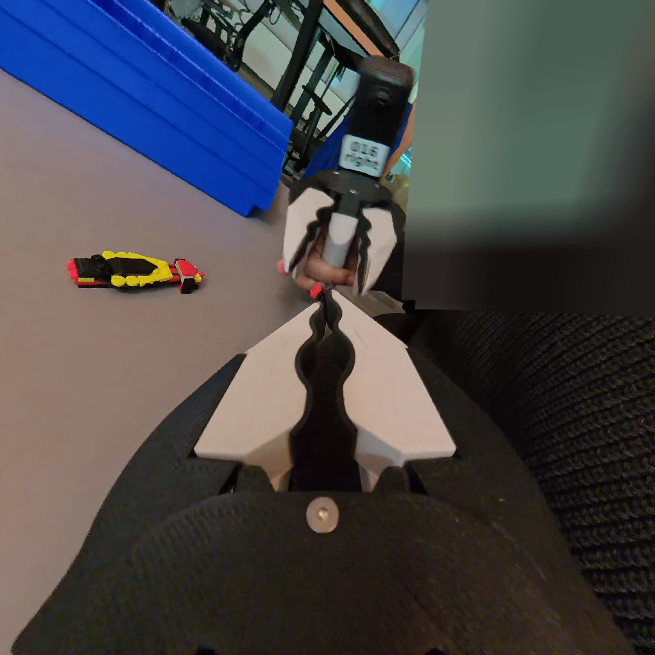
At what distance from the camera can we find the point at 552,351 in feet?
0.488

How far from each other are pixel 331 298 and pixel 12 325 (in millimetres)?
176

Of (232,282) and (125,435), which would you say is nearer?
(125,435)

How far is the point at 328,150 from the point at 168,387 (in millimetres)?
1860

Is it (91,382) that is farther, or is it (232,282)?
(232,282)

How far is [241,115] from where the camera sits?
45.1 cm

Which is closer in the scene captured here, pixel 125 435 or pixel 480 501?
pixel 480 501

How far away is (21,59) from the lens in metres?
0.261

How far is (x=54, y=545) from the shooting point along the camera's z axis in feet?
0.373

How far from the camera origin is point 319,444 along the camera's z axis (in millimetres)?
197

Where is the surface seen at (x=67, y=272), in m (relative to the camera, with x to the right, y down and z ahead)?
(-0.177, -0.037, 0.186)

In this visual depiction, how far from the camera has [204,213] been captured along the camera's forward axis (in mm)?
328

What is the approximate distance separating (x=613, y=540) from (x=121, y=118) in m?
0.492

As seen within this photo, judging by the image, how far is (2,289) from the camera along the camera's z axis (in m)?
0.158

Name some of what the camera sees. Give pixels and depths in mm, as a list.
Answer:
- blue bin (159, 96): 283 mm
- grey counter (106, 354): 170 mm

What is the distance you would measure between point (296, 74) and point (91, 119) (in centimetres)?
136.8

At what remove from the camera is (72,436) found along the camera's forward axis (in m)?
0.138

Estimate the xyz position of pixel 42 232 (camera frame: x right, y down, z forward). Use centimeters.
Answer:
(-20.0, -6.7, 19.3)
